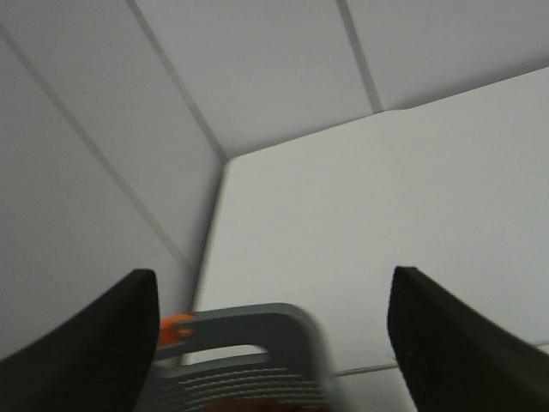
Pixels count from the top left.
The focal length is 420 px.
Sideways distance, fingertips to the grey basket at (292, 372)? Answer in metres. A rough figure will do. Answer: Right: 0.02 metres.
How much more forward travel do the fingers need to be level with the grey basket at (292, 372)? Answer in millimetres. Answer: Around 203 millimetres.
